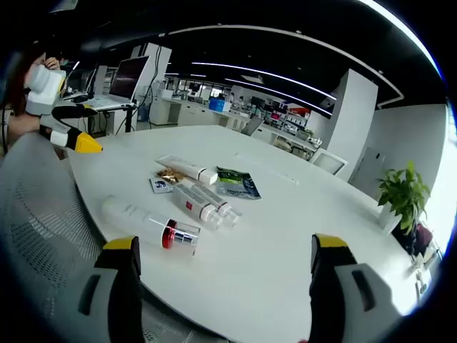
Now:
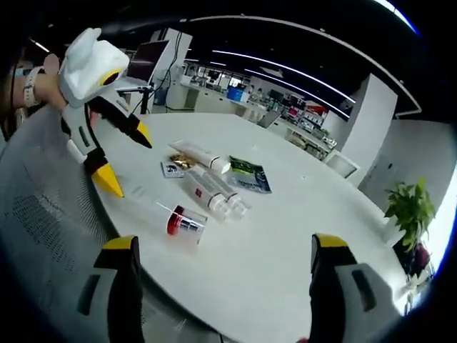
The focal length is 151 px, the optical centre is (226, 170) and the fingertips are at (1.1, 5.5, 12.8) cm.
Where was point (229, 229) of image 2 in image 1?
[222, 237]
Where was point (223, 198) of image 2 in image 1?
[214, 208]
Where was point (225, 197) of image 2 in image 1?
[215, 206]
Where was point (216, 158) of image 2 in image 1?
[203, 170]
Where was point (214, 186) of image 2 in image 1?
[204, 197]
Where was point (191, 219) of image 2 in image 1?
[184, 231]
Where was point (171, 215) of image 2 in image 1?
[164, 229]
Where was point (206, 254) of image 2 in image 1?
[202, 263]
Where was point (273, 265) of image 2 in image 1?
[271, 267]
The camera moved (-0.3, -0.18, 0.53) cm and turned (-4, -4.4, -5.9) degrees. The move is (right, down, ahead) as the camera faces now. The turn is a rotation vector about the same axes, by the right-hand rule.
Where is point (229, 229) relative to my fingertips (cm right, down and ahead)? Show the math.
Match in image 1: (222, 237)
Lens distortion: small
With the camera's turn undone = (222, 237) rotated by (4, 4.4, 5.9) degrees = (227, 225)
Disparity in y = 225 - 229 = -4 px, too small to triangulate
Depth by eye: about 24.3 cm
Right of the camera: about 0.6 cm
Down from the camera: about 10.0 cm
Offset = (right, down, depth) - fingertips = (0.6, 10.0, 24.3) - (1.1, 5.5, 12.8) = (-0.5, 4.5, 11.5) cm
If I closed now, would that point be between the fingertips? no
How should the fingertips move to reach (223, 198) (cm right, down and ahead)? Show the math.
Match in image 1: (214, 208)
Lens distortion: small
With the camera's turn undone = (214, 208) rotated by (4, 4.4, 5.9) degrees = (222, 196)
Disparity in y = 196 - 198 = -2 px, too small to triangulate
Depth by eye: about 26.9 cm
Right of the camera = (x - centre x) * depth / focal length = (223 - 226) * 26.9 / 151 = -0.5 cm
Down from the camera = (y - centre y) * depth / focal length = (198 - 170) * 26.9 / 151 = 5.0 cm
Offset = (right, down, depth) - fingertips = (-0.5, 5.0, 26.9) - (1.1, 5.5, 12.8) = (-1.6, -0.5, 14.1) cm
If I closed now, would that point be between the fingertips? no
